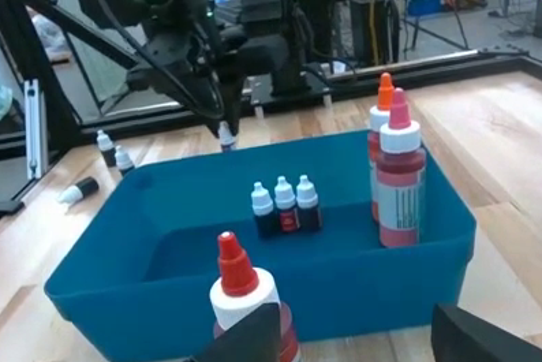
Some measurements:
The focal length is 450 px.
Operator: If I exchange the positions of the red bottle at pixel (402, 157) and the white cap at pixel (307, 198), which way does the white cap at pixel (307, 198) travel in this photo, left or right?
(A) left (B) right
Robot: B
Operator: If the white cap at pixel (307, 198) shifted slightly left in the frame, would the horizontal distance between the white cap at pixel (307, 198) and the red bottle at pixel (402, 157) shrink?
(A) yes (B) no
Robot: B
